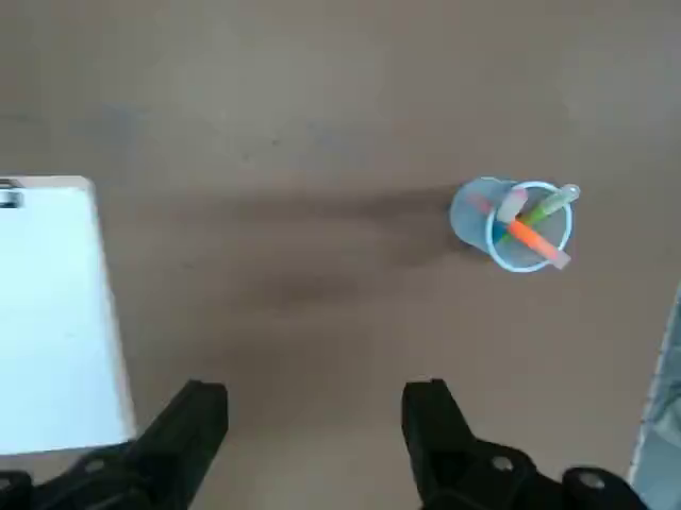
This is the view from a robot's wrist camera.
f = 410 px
- What depth does the camera see the white paper @ column 53, row 320 at? Roughly is fine. Write numbers in words.
- seventeen inches
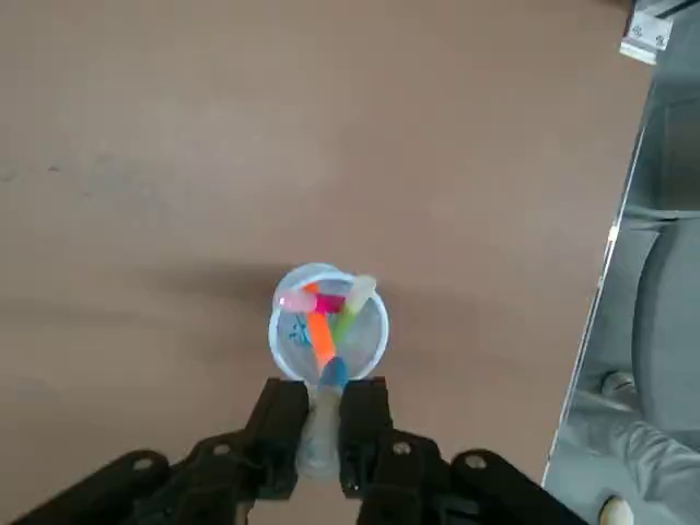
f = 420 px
- What depth does the camera see the cup @ column 327, row 323 at? Roughly is fine. Write numbers in words.
- thirteen inches
